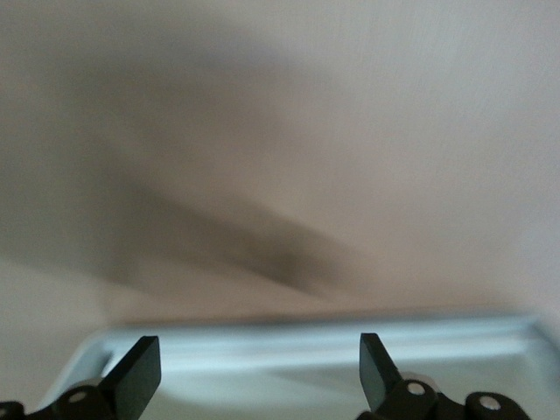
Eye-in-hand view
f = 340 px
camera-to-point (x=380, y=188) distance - 18 centimetres
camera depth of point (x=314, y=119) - 16 centimetres
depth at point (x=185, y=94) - 16 centimetres
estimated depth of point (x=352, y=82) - 15 centimetres
